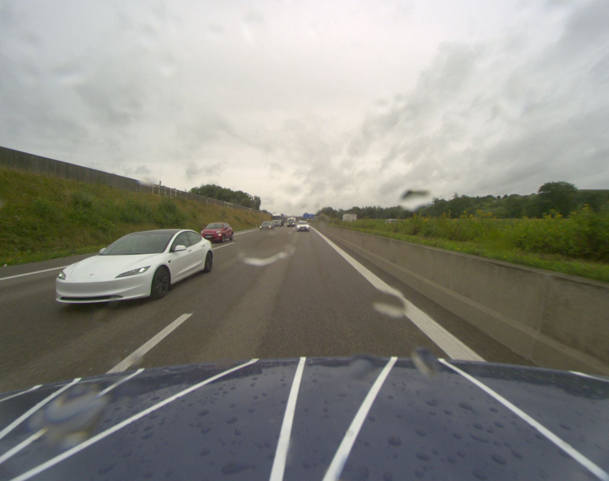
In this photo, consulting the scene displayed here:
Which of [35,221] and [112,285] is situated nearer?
[112,285]

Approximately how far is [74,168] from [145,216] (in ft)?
30.8

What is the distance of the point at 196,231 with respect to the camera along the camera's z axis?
38.9 m

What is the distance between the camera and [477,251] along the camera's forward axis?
18.9ft

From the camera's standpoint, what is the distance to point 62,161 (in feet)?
90.3

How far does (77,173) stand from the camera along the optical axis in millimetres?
29499

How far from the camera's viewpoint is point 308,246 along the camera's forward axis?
16.8 m

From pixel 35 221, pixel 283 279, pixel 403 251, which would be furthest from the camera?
pixel 35 221

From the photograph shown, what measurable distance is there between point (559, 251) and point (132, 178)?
152 feet

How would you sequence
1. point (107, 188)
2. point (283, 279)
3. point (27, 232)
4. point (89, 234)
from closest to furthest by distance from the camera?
point (283, 279), point (27, 232), point (89, 234), point (107, 188)

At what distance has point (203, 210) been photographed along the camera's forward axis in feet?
182

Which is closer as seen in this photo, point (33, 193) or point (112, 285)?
point (112, 285)

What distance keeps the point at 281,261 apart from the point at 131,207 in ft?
92.0

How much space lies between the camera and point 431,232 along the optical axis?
30.7ft

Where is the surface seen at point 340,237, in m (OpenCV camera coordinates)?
(2.44, -0.26, 18.62)

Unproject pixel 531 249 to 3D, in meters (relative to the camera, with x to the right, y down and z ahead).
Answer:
(4.30, 0.16, 5.17)

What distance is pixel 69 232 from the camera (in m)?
19.6

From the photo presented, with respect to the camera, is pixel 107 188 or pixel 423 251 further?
pixel 107 188

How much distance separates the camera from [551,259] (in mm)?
4608

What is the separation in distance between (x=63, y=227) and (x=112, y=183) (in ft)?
60.7

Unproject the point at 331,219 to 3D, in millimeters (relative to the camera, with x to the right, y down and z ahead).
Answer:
(4205, -3331, 42713)

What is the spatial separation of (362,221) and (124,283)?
18.5 metres

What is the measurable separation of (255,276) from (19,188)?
24.6 m
